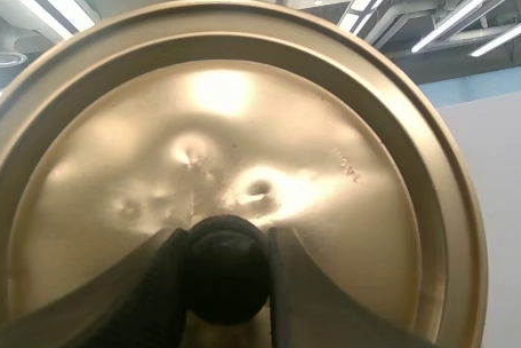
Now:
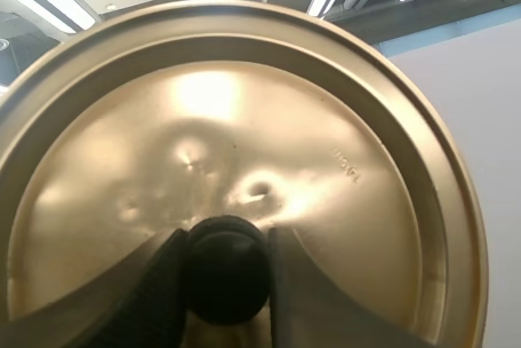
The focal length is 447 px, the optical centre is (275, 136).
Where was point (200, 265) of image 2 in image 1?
moved
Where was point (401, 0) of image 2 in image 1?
[413, 51]
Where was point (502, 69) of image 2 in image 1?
[513, 134]
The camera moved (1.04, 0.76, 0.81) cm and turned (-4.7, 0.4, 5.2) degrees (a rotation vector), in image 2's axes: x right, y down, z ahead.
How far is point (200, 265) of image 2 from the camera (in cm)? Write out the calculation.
In image 1: it moved, so can't triangulate
Depth ≈ 11.8 cm
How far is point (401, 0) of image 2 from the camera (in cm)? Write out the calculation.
In image 1: (413, 51)
Lens distortion: small
With the camera's turn undone = (413, 51) rotated by (4.7, -0.4, -5.2) degrees = (402, 0)
Shift in x = 402 - 401 = 1 px, too small to triangulate
Depth ≈ 476.1 cm
